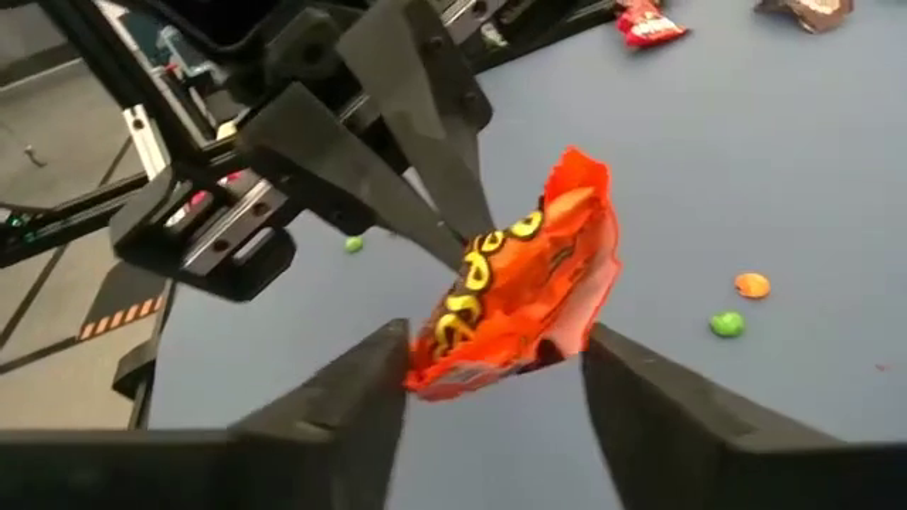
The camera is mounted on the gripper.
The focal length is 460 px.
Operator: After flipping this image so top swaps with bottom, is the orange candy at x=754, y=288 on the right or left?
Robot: right
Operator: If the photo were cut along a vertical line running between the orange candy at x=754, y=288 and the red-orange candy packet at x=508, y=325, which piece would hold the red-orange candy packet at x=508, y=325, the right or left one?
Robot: left
